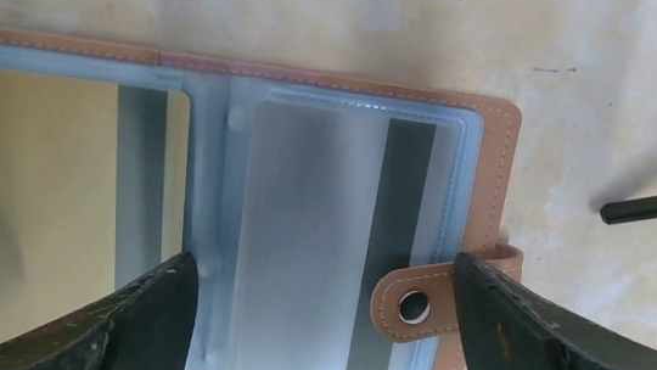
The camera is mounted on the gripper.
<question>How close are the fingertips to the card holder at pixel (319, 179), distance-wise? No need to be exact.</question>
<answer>About 1 in from the card holder at pixel (319, 179).</answer>
